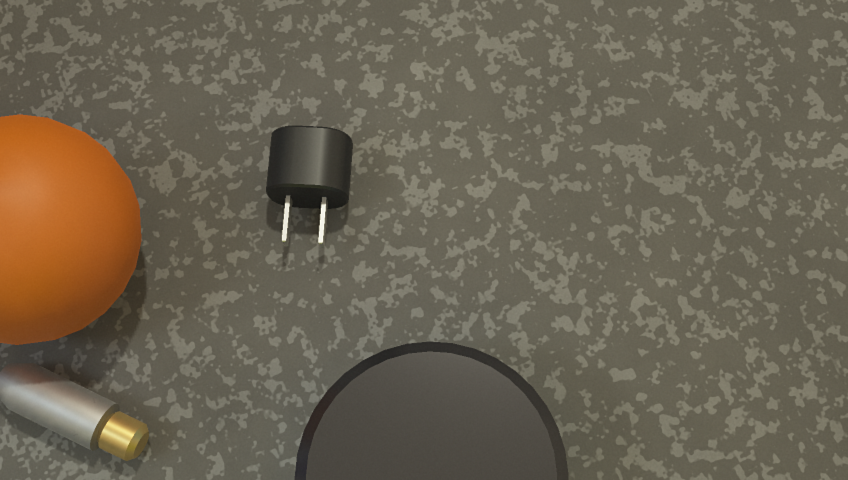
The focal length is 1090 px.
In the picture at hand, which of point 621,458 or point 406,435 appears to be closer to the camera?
point 406,435

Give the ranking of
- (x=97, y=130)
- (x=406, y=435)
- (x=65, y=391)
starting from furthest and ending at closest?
(x=97, y=130) > (x=65, y=391) > (x=406, y=435)

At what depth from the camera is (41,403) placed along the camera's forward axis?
0.358 metres

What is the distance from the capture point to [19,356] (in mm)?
380

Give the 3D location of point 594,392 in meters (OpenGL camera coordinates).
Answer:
(0.059, -0.053, -0.374)

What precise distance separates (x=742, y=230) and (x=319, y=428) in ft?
0.552

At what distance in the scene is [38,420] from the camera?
361 mm

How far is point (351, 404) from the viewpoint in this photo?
33.9cm

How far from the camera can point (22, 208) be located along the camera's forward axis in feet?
1.064

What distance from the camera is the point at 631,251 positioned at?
0.389m

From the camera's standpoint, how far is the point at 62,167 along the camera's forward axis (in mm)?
333

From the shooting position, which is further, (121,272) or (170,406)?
(170,406)

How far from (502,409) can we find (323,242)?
8.8 cm

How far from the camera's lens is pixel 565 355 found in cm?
37.8

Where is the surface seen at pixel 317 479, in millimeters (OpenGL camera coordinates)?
(-33, -73, -333)

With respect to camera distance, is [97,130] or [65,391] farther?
[97,130]

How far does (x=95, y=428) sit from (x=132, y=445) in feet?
0.043

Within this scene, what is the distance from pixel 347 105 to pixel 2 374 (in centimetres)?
15.4

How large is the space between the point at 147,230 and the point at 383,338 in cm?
9.5

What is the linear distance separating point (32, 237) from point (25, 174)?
0.064 feet

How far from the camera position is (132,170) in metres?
0.400

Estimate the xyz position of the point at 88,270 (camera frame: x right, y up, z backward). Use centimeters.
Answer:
(-10.4, -0.9, -33.6)

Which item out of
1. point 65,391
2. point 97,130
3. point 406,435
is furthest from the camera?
point 97,130
